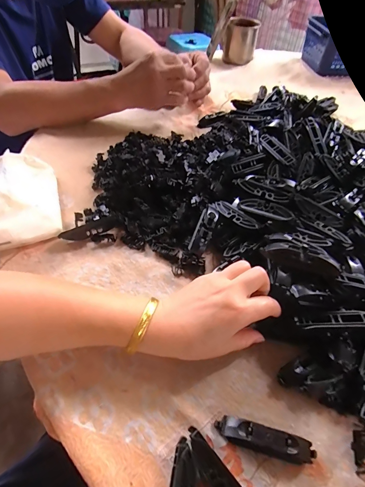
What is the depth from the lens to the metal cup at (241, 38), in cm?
80.6
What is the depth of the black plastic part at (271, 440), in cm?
24.0
